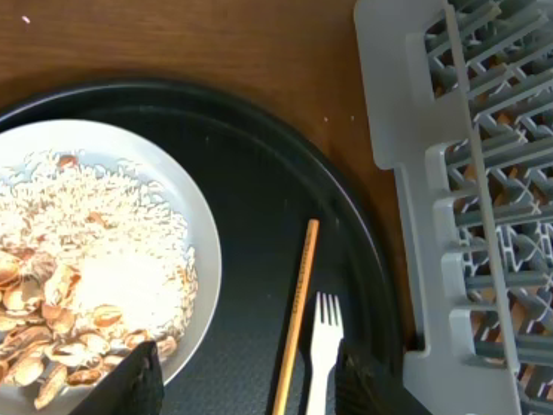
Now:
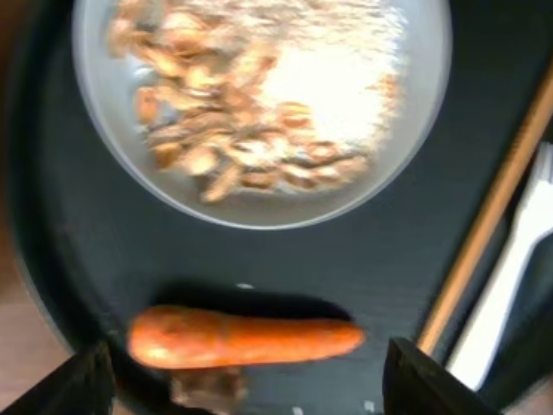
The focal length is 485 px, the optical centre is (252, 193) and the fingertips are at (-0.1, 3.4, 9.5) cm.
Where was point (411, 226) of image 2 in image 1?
[227, 385]
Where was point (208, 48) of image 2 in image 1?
[22, 275]
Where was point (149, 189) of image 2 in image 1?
out of view
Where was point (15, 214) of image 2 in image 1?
out of view
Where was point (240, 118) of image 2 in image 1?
[57, 327]
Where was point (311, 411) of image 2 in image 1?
out of view
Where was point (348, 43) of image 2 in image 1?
[141, 250]
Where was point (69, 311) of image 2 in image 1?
out of view
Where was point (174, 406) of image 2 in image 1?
out of view
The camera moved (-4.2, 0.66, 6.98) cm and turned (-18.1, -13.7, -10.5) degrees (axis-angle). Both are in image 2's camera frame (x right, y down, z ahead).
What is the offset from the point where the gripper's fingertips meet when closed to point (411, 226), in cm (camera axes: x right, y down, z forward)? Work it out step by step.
In image 1: (227, 385)
Lens distortion: small
With the camera's turn undone = (227, 385) rotated by (18.1, 13.7, 10.5) degrees = (323, 227)
Disparity in x = 323 - 411 = -88 px
Pixels from centre = 323 - 252 = 71 px
Depth = (focal length * move right - pixels from centre * move ahead) / disparity = (485 * (-4.2) - 71 * 6.98) / (-88) = (-2037 - 495.58) / (-88) = -2532.58 / (-88) = 28.8 cm
Right of the camera = (x - centre x) * depth / focal length = (411 - 252) * 28.8 / 485 = 9.4 cm
Down from the camera = (y - centre y) * depth / focal length = (226 - 193) * 28.8 / 485 = 2.0 cm
From the fingertips = (right, down, depth) - fingertips = (9.4, 2.0, 28.8) - (-0.1, 3.4, 9.5) = (9.5, -1.4, 19.3) cm
Between the fingers? no
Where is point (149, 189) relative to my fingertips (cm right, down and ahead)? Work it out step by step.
In image 1: out of view, so can't triangulate
Estimated depth ≈ 24.9 cm
Right of the camera = (x - centre x) * depth / focal length = (149 - 252) * 24.9 / 485 = -5.3 cm
Down from the camera = (y - centre y) * depth / focal length = (189 - 193) * 24.9 / 485 = -0.2 cm
From the fingertips = (right, down, depth) - fingertips = (-5.3, -0.2, 24.9) - (-0.1, 3.4, 9.5) = (-5.2, -3.6, 15.4) cm
Between the fingers? no
